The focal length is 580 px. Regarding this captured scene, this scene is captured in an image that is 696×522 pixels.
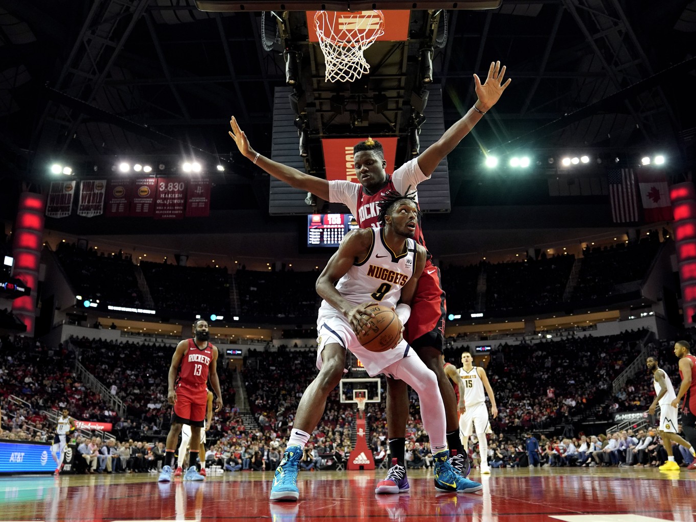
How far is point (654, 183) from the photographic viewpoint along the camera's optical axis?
78.7 feet

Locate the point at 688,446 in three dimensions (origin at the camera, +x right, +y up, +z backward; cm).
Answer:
(507, -277, -858)

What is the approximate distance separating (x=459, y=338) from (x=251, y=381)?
13211 millimetres

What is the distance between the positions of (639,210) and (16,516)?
91.4ft

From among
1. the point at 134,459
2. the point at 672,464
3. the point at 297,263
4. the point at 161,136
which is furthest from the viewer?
the point at 297,263

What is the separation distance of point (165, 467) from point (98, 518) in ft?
14.4

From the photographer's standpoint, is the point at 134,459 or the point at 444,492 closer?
the point at 444,492

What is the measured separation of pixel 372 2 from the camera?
17.3 feet

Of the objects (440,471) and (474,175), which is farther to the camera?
(474,175)

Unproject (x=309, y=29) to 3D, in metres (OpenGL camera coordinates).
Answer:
(-0.57, 3.41, -8.56)

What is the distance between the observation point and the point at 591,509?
2.49 metres

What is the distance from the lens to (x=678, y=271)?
3208 centimetres

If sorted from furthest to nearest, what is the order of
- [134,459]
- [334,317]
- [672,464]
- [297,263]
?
[297,263] → [134,459] → [672,464] → [334,317]

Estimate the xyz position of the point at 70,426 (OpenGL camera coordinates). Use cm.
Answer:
(-751, -447, -1580)

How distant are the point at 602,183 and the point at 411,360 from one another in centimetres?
3119

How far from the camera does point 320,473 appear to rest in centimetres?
1282

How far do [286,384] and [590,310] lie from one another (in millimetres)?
17917

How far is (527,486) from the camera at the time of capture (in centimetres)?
482

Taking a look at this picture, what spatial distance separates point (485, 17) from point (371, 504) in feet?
66.3

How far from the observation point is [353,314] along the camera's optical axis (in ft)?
10.3

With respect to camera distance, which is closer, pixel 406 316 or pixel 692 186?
pixel 406 316

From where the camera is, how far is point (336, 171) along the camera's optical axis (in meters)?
11.4

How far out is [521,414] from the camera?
82.7 ft
